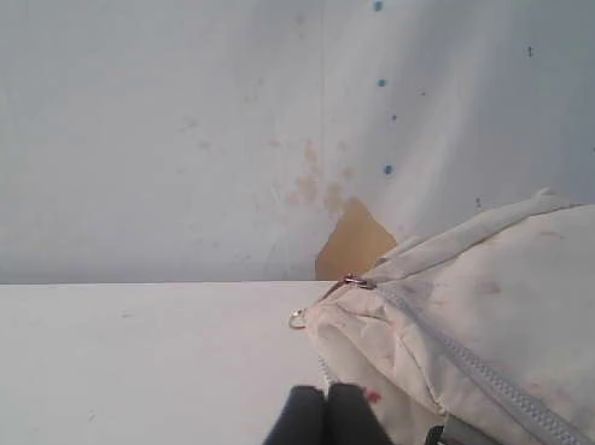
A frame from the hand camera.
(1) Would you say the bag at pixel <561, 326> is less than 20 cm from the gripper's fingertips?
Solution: No.
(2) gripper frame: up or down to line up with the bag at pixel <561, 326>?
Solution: Down.
